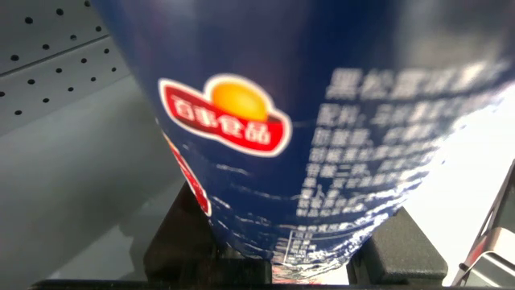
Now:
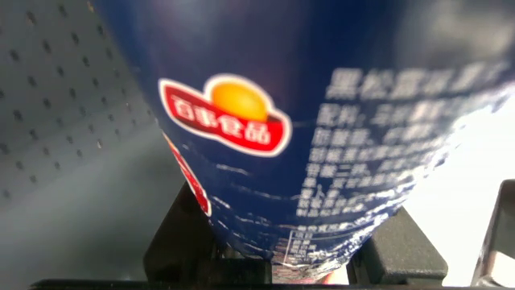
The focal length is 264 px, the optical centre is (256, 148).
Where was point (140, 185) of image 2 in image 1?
[137, 129]
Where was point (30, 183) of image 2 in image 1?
[15, 116]
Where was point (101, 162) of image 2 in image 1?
[95, 101]
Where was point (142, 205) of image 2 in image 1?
[139, 149]
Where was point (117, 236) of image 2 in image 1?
[111, 178]
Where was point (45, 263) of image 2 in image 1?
[32, 200]
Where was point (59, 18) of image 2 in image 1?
out of view
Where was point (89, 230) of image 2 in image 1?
[80, 171]
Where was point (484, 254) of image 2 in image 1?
[488, 230]
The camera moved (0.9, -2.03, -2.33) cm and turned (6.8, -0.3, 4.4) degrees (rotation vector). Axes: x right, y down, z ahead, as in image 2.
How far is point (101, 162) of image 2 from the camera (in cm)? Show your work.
Same point in image 1: (95, 101)
Lens distortion: small
Without the rotation = (95, 101) rotated by (-6.8, 0.3, -4.4) degrees = (97, 145)
Disparity in y = 145 - 162 = -17 px
Pixels from centre = 145 - 148 = -3 px
Depth = (focal length × move down - pixels from centre × move ahead) / disparity = (264 × (-2.03) - (-3) × (-2.33)) / (-17) = (-535.92 - 6.99) / (-17) = -542.91 / (-17) = 31.9 cm
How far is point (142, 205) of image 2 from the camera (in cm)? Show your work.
Same point in image 1: (139, 149)
Lens distortion: small
Without the rotation = (139, 149) rotated by (-6.8, 0.3, -4.4) degrees = (141, 189)
Disparity in y = 189 - 205 = -16 px
Pixels from centre = 189 - 148 = 41 px
Depth = (focal length × move down - pixels from centre × move ahead) / disparity = (264 × (-2.03) - 41 × (-2.33)) / (-16) = (-535.92 - (-95.53)) / (-16) = -440.39 / (-16) = 27.5 cm
